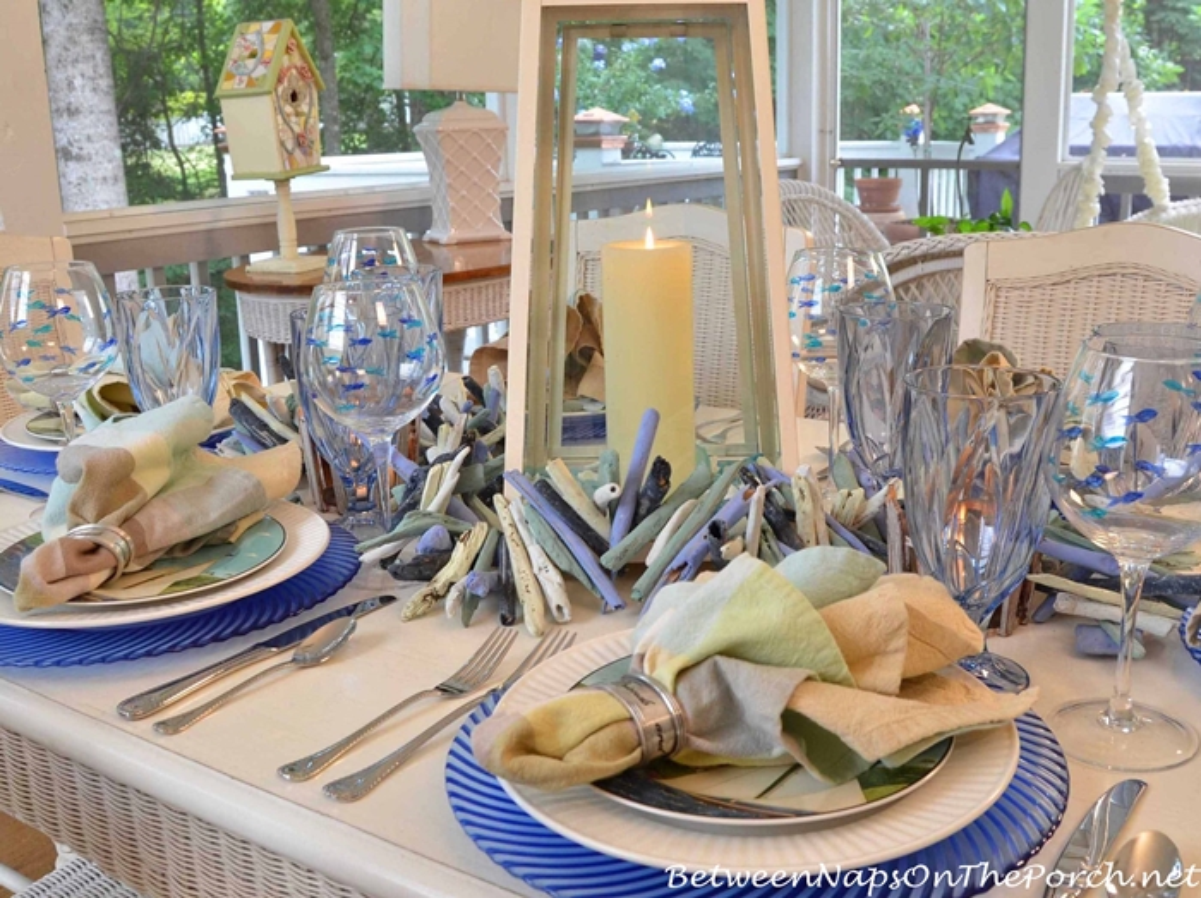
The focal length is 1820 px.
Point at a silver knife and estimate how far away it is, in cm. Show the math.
Location: (241, 661)
Endpoints: (120, 713), (395, 596)
Size in pixels = √((395 - 120)² + (713 - 596)²) = 299 px
Physical size ≈ 18.9 cm
Depth = focal length × physical size / size in pixels = 1820 × 18.9 / 299 = 115.0 cm
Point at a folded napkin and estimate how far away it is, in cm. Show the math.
Location: (776, 675)
Endpoints: (477, 732), (982, 639)
Size in pixels = √((982 - 477)² + (732 - 639)²) = 513 px
Physical size ≈ 27.6 cm
Depth = focal length × physical size / size in pixels = 1820 × 27.6 / 513 = 97.9 cm
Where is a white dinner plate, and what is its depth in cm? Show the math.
Location: (760, 849)
Endpoints: (503, 782), (982, 813)
Size in pixels = √((982 - 503)² + (813 - 782)²) = 480 px
Physical size ≈ 24.7 cm
Depth = focal length × physical size / size in pixels = 1820 × 24.7 / 480 = 93.7 cm
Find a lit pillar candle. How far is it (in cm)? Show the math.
Location: (649, 347)
Endpoints: (647, 229), (675, 481)
Size in pixels = √((675 - 647)² + (481 - 229)²) = 254 px
Physical size ≈ 18.7 cm
Depth = focal length × physical size / size in pixels = 1820 × 18.7 / 254 = 134.0 cm
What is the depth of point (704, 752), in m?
0.974
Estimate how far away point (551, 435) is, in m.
1.443
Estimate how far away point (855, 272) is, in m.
1.517
